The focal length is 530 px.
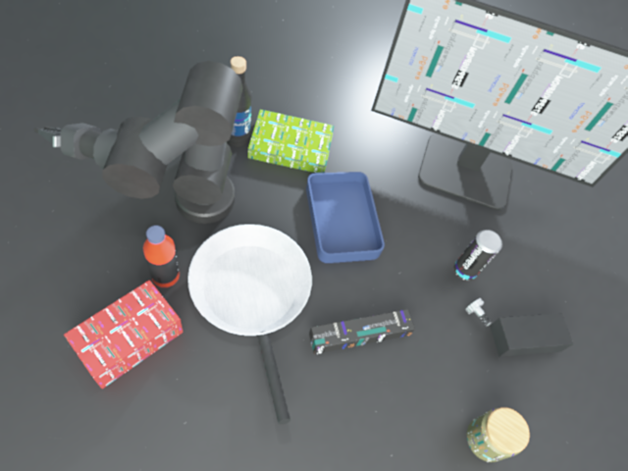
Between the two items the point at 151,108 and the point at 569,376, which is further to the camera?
the point at 151,108

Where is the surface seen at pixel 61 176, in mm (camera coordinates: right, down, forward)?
(-548, -129, 1154)

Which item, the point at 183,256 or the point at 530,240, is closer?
the point at 183,256

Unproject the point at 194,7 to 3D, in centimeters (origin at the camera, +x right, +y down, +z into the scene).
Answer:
(-33.4, -63.8, 148.9)

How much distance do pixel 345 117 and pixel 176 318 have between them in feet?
2.249

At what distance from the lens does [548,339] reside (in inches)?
41.70

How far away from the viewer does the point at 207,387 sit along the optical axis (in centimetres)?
97.1

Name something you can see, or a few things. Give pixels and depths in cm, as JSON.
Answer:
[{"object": "pan", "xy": [252, 289], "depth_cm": 107.5}, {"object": "box", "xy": [361, 331], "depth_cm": 102.7}, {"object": "jar", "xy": [497, 435], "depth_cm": 90.3}, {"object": "tray", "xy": [343, 217], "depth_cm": 119.6}]

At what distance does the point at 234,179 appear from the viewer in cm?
121.2

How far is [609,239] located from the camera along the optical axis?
1.270 meters

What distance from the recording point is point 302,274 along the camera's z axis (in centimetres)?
108.3

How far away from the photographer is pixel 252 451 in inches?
36.44

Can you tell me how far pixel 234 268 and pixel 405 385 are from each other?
412 millimetres

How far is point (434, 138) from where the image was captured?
1345 mm

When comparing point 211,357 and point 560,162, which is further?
point 560,162

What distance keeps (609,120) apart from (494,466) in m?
0.709

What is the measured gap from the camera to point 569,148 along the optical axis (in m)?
1.152

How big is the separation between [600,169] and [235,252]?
815mm
